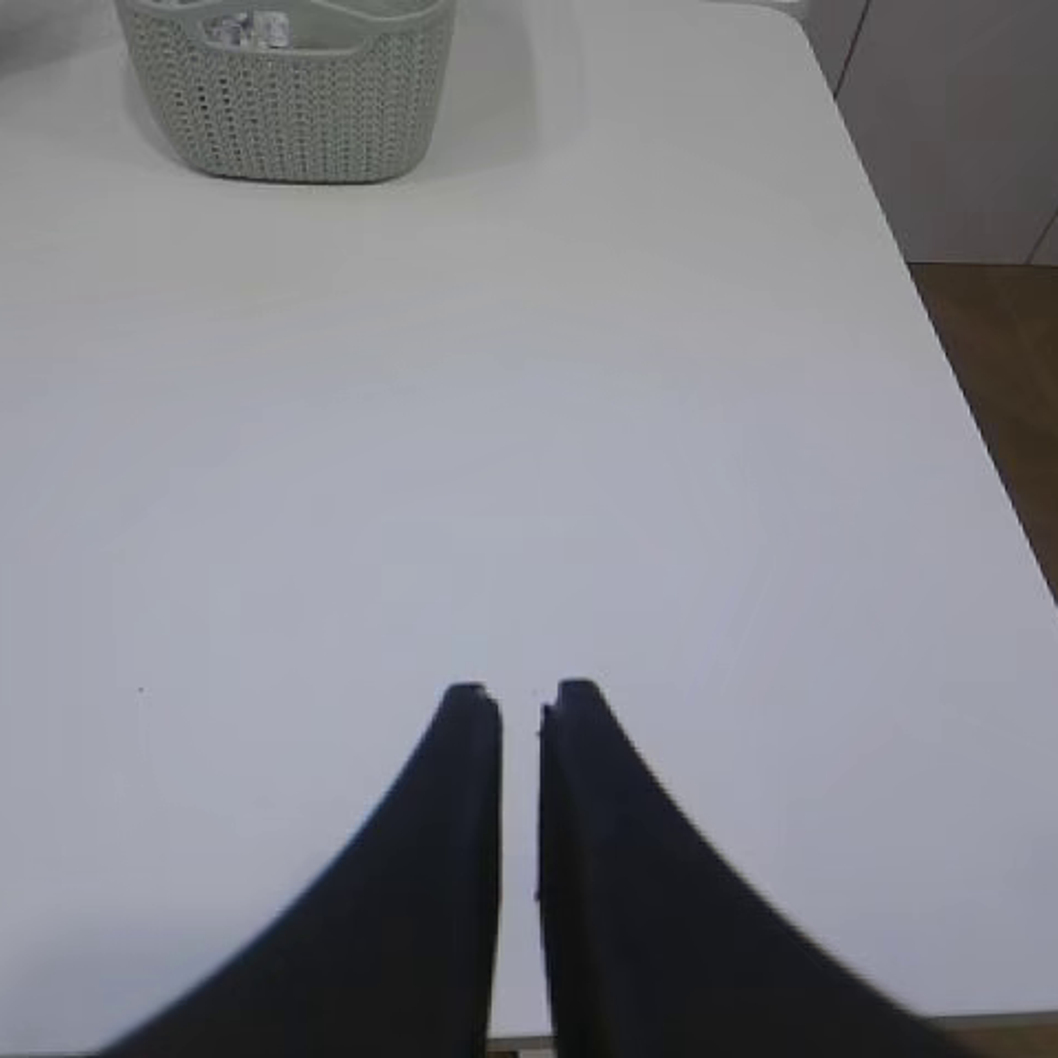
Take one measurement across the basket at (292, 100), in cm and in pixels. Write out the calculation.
Actual size ≈ 13.4 cm
Edge pixels: (144, 92), (439, 92)
Size in the image = 439 - 144 = 295 px
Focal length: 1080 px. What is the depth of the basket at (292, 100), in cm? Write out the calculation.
Distance = focal length × actual size / size in the image = 1080 × 13.4 / 295 = 49.1 cm
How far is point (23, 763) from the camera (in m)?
0.34
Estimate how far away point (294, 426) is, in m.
0.43
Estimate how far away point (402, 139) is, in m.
0.52
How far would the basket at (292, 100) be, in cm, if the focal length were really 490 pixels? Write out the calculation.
Distance = focal length × actual size / size in the image = 490 × 13.4 / 295 = 22.3 cm
